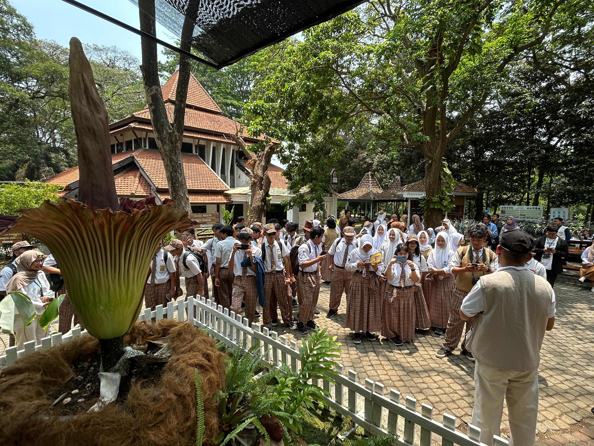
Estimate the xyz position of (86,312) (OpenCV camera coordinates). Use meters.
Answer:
(-0.95, 0.41, 1.51)

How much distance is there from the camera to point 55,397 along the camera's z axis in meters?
1.62

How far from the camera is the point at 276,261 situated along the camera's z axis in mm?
5761

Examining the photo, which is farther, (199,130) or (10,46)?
(10,46)

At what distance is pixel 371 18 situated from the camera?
11.4 meters

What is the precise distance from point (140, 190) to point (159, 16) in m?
13.7

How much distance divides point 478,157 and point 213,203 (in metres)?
18.2

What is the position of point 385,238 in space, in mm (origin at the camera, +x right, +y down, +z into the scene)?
(1987, 337, 6890)

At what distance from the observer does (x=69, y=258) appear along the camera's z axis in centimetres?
147

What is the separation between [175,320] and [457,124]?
11284 mm

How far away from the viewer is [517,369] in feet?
7.43

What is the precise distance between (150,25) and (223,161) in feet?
62.4

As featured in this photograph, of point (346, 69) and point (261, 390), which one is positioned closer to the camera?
point (261, 390)

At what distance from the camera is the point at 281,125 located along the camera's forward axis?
10.7 metres

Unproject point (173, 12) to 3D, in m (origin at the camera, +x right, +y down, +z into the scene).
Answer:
(-0.74, -1.26, 1.95)

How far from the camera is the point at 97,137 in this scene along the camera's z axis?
1497 mm

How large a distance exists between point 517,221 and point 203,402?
19299mm

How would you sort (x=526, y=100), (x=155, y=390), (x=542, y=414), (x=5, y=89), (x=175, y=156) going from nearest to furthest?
1. (x=155, y=390)
2. (x=542, y=414)
3. (x=175, y=156)
4. (x=526, y=100)
5. (x=5, y=89)

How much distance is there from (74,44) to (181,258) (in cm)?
479

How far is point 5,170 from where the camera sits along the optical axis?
2452 cm

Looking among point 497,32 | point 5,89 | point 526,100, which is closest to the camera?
point 497,32

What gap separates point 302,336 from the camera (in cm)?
551
